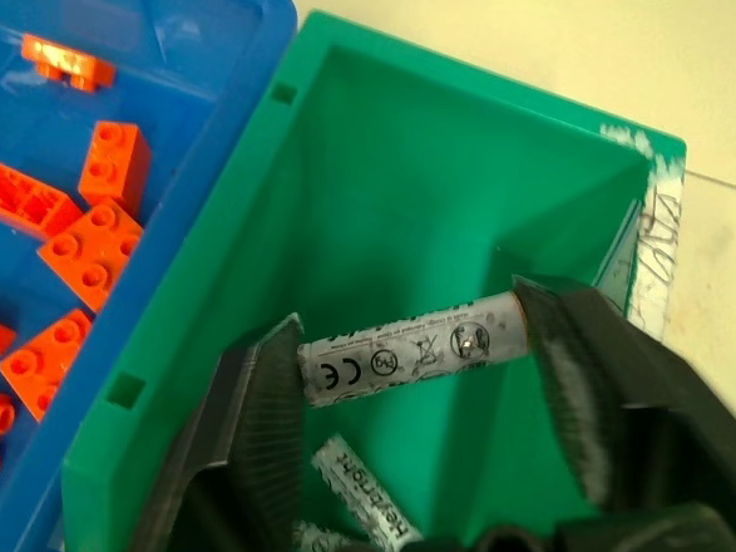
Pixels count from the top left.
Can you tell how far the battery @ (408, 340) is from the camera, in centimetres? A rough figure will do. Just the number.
10
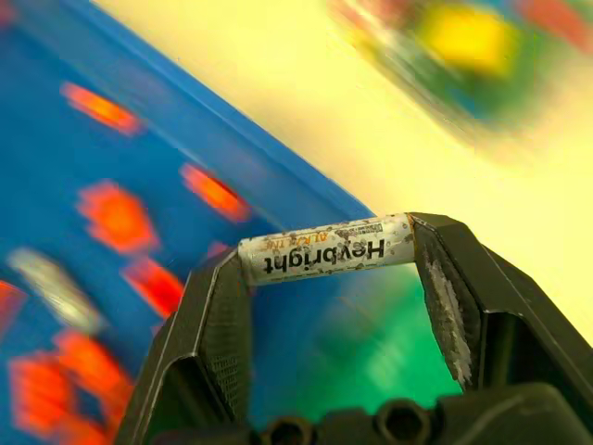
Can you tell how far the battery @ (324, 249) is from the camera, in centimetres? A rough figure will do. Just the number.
10
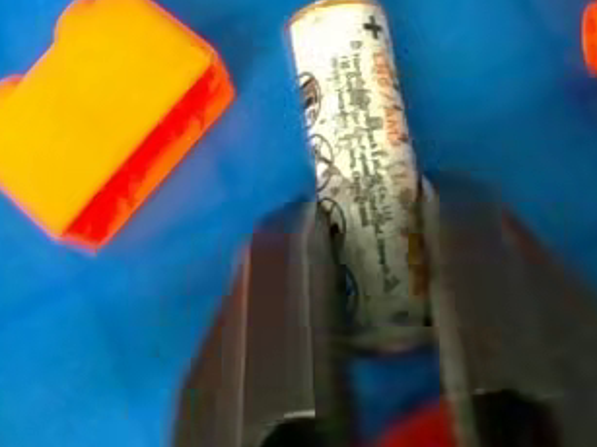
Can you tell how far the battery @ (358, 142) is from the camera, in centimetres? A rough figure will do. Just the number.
10
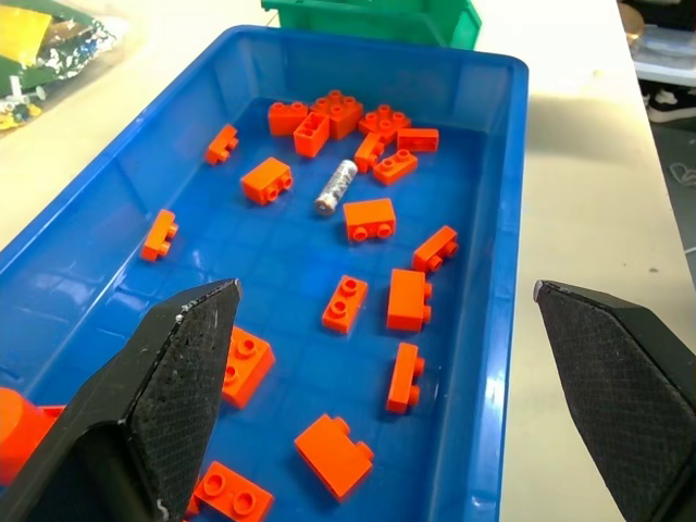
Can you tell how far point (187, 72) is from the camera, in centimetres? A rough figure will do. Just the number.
30
